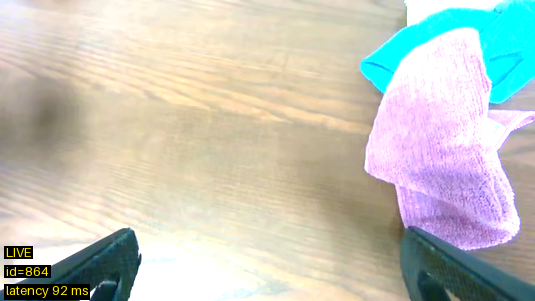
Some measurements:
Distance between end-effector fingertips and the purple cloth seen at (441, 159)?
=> 242 mm
